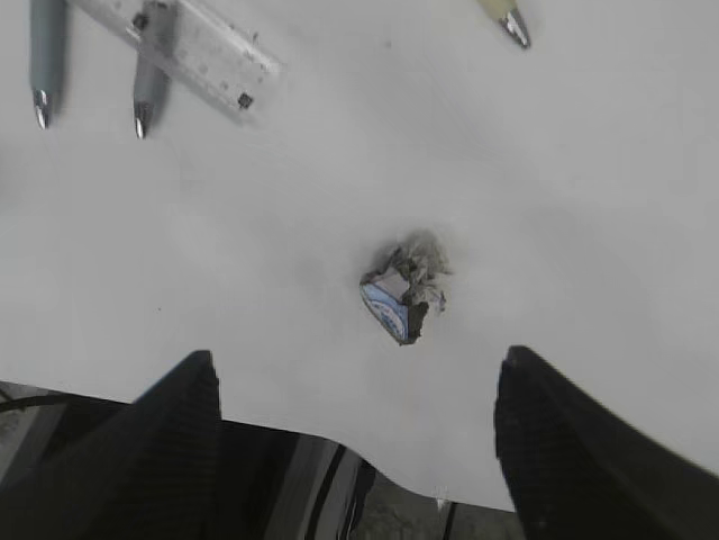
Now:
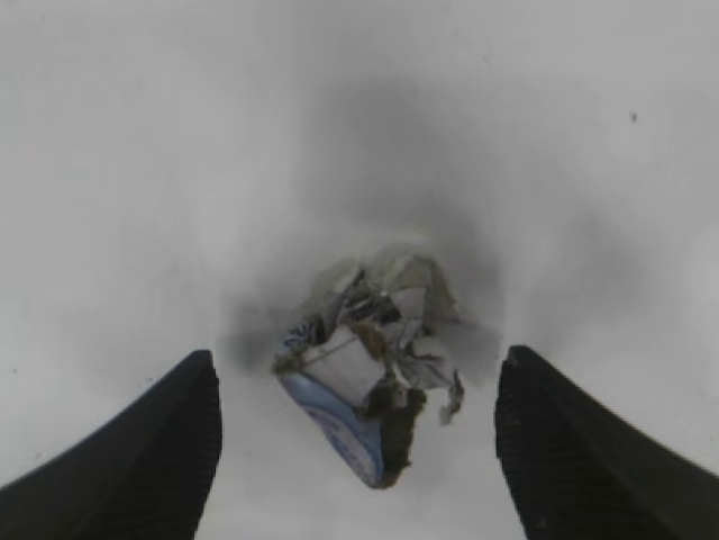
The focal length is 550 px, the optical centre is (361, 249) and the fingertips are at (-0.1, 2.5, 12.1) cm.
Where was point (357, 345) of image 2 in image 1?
[398, 275]
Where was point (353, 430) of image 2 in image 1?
[395, 311]
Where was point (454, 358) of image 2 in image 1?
[441, 286]
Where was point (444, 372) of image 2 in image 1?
[437, 293]
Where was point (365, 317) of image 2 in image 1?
[401, 265]
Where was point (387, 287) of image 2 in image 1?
[411, 253]
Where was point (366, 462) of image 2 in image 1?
[401, 328]
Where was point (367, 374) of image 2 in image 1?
[402, 284]
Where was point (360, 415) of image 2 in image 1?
[399, 304]
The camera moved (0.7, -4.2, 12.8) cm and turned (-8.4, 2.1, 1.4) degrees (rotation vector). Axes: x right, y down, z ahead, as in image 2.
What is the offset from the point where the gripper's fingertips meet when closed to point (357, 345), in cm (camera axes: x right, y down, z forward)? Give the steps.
Same point in image 1: (398, 275)
Lens distortion: small
Corrected for the turn = (398, 275) rotated by (8.4, -2.1, -1.4) degrees = (377, 194)
Shift in y = 194 - 345 = -151 px
Pixels from centre = 194 - 249 = -55 px
Depth = (focal length * move down - pixels from centre * move ahead) / shift = (550 * (-4.2) - (-55) * 12.8) / (-151) = (-2310 - (-704)) / (-151) = -1606 / (-151) = 10.6 cm
Right of the camera = (x - centre x) * depth / focal length = (357 - 361) * 10.6 / 550 = -0.1 cm
Down from the camera = (y - centre y) * depth / focal length = (345 - 249) * 10.6 / 550 = 1.9 cm
Offset = (right, down, depth) - fingertips = (-0.1, 1.9, 10.6) - (-0.1, 2.5, 12.1) = (0.0, -0.6, -1.5) cm
Is that point where the fingertips would close? maybe
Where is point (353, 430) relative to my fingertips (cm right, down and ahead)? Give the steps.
Same point in image 1: (395, 311)
Lens distortion: small
Corrected for the turn = (395, 311) rotated by (8.4, -2.1, -1.4) degrees = (375, 229)
Shift in y = 229 - 430 = -201 px
Pixels from centre = 229 - 249 = -20 px
Depth = (focal length * move down - pixels from centre * move ahead) / shift = (550 * (-4.2) - (-20) * 12.8) / (-201) = (-2310 - (-256)) / (-201) = -2054 / (-201) = 10.2 cm
Right of the camera = (x - centre x) * depth / focal length = (353 - 361) * 10.2 / 550 = -0.1 cm
Down from the camera = (y - centre y) * depth / focal length = (430 - 249) * 10.2 / 550 = 3.4 cm
Offset = (right, down, depth) - fingertips = (-0.1, 3.4, 10.2) - (-0.1, 2.5, 12.1) = (0.0, 0.9, -1.9) cm
Is that point where the fingertips would close? yes
